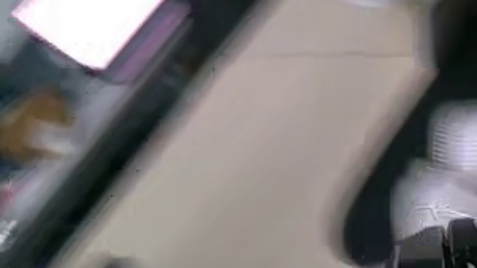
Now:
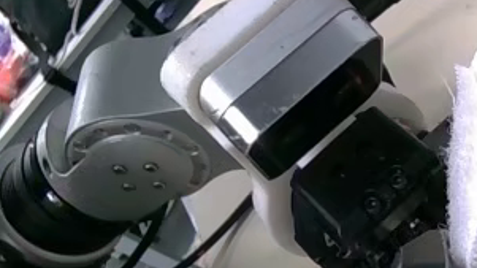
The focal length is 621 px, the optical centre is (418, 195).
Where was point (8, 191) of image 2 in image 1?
out of view
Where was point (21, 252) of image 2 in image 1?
out of view
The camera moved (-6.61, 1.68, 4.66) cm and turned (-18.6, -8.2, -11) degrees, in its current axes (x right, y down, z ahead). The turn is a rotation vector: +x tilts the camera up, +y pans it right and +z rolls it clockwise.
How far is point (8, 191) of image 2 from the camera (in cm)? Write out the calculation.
Match in image 1: out of view, so can't triangulate
Estimated depth ~ 26.5 cm
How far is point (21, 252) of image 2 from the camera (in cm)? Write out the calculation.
Match in image 1: out of view, so can't triangulate
Estimated depth ~ 27.3 cm
